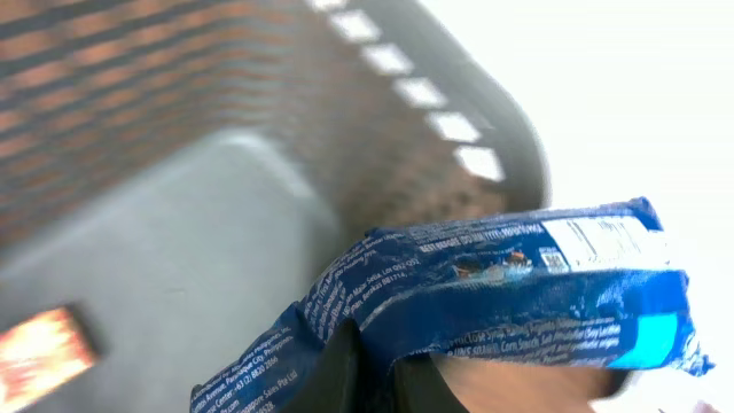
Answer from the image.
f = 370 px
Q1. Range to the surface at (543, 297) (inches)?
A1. roughly 3.2 inches

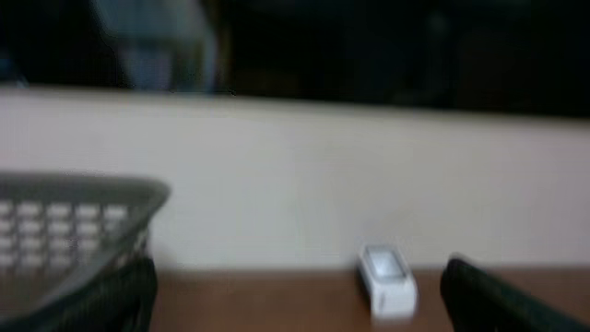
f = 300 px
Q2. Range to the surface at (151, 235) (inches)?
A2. roughly 25.0 inches

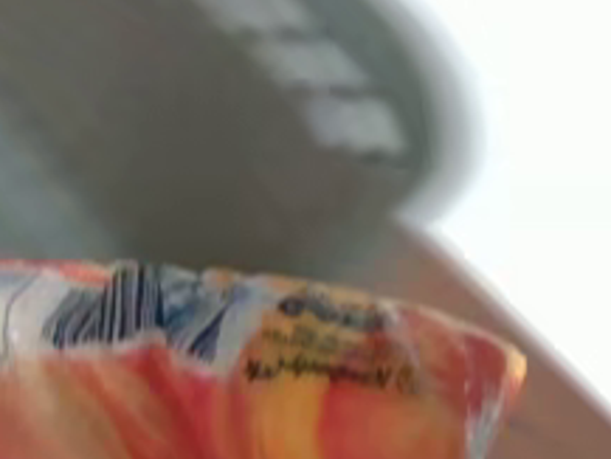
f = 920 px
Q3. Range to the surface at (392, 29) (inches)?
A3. roughly 15.1 inches

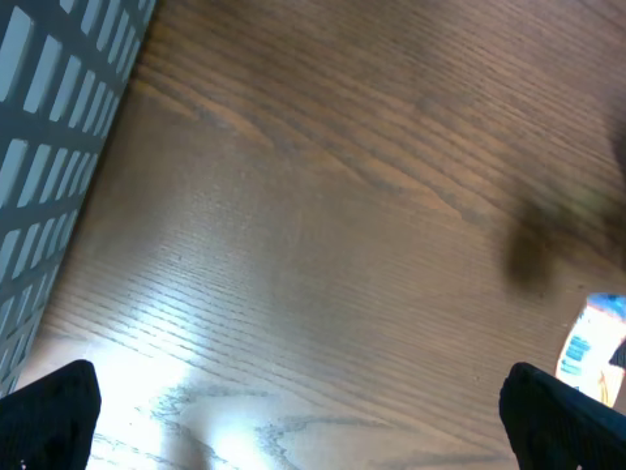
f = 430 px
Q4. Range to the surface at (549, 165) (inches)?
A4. roughly 14.1 inches

